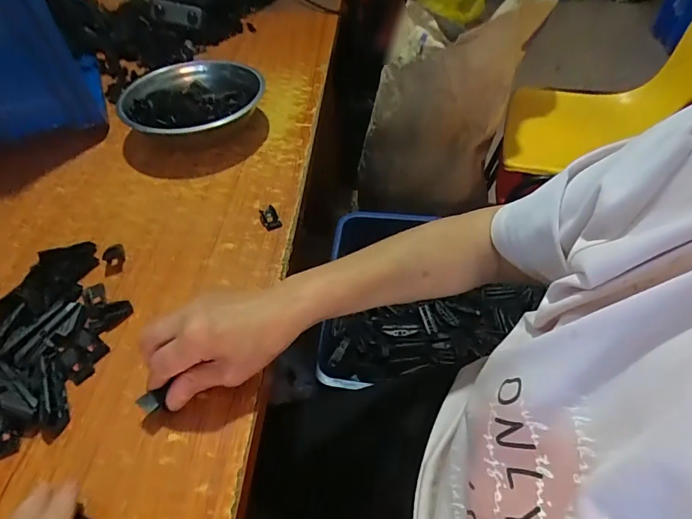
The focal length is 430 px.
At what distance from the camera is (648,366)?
202 mm

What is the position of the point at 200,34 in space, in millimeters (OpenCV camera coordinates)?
(-271, -417, 792)

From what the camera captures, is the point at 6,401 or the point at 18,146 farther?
the point at 18,146

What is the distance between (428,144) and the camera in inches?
38.43

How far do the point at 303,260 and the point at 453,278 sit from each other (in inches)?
24.76

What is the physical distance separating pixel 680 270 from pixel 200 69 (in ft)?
2.167

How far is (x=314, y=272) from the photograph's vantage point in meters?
0.387

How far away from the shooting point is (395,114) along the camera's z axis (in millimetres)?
899

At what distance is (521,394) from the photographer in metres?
0.261

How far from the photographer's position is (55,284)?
0.440 m

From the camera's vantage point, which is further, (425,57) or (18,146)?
(425,57)

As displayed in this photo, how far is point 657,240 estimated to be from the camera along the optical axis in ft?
0.695

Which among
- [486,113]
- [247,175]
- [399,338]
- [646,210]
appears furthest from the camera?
[486,113]

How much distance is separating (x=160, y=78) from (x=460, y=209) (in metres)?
0.885

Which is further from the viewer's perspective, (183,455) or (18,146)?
(18,146)

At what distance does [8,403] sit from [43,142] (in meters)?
0.430

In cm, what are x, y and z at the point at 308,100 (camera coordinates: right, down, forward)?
(-6.1, -25.8, 69.1)

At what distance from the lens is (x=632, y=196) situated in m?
0.243

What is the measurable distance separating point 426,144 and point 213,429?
0.797m

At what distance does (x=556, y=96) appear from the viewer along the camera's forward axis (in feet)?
3.704

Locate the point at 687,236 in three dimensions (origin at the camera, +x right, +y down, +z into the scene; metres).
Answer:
(0.159, -0.011, 0.199)

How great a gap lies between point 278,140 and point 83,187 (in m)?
0.266

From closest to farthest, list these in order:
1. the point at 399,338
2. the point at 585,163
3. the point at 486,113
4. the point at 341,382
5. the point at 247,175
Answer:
the point at 585,163
the point at 247,175
the point at 341,382
the point at 399,338
the point at 486,113
